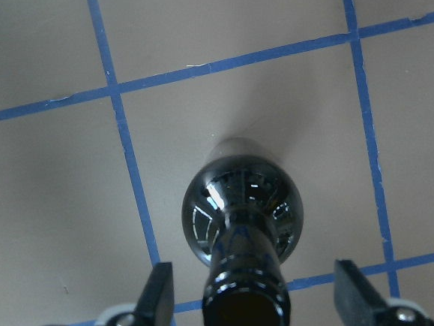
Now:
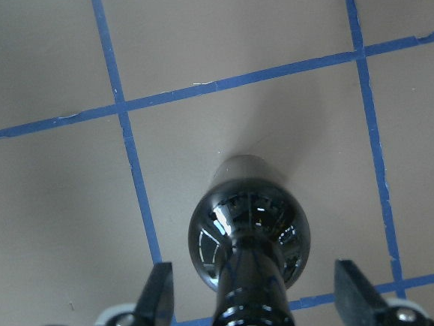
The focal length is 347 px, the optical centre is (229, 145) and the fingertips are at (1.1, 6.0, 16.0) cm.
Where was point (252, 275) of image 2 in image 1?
[245, 244]
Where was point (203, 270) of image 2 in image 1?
[197, 247]
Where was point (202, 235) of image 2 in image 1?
[195, 212]
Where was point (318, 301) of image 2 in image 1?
[311, 282]
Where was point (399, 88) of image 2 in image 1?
[393, 70]
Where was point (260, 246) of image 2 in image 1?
[253, 220]
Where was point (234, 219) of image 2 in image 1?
[227, 194]
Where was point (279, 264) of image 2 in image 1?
[272, 239]
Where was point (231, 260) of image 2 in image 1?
[224, 234]
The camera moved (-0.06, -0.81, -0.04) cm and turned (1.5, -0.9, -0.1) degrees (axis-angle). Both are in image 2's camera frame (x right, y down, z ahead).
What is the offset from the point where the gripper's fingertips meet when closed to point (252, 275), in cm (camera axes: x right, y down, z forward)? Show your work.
Match in image 1: (245, 244)
Lens distortion: small
Without the rotation = (245, 244) rotated by (-1.5, 0.9, 0.1) degrees = (250, 254)
Shift in y = 254 − 275 = -21 px
Pixels from centre = 254 − 145 = 109 px
Depth = (focal length × move down − pixels from centre × move ahead) ÷ shift = (347 × (-0.81) − 109 × (-0.04)) ÷ (-21) = (-281.07 − (-4.36)) ÷ (-21) = -276.71 ÷ (-21) = 13.2 cm
Right of the camera = (x − centre x) × depth ÷ focal length = (252 − 229) × 13.2 ÷ 347 = 0.9 cm
Down from the camera = (y − centre y) × depth ÷ focal length = (275 − 145) × 13.2 ÷ 347 = 4.9 cm
From the fingertips = (right, down, depth) − fingertips = (0.9, 4.9, 13.2) − (1.1, 6.0, 16.0) = (-0.2, -1.1, -2.8) cm
Is that point where the fingertips would close? maybe
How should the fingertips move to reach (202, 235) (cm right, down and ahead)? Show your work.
Match in image 1: (195, 212)
Lens distortion: small
Without the rotation = (195, 212) rotated by (-1.5, 0.9, 0.1) degrees = (200, 221)
Shift in y = 221 − 235 = -14 px
Pixels from centre = 221 − 145 = 76 px
Depth = (focal length × move down − pixels from centre × move ahead) ÷ shift = (347 × (-0.81) − 76 × (-0.04)) ÷ (-14) = (-281.07 − (-3.04)) ÷ (-14) = -278.03 ÷ (-14) = 19.9 cm
Right of the camera = (x − centre x) × depth ÷ focal length = (202 − 229) × 19.9 ÷ 347 = -1.5 cm
Down from the camera = (y − centre y) × depth ÷ focal length = (235 − 145) × 19.9 ÷ 347 = 5.2 cm
From the fingertips = (right, down, depth) − fingertips = (-1.5, 5.2, 19.9) − (1.1, 6.0, 16.0) = (-2.6, -0.8, 3.9) cm
Is that point where the fingertips would close? no
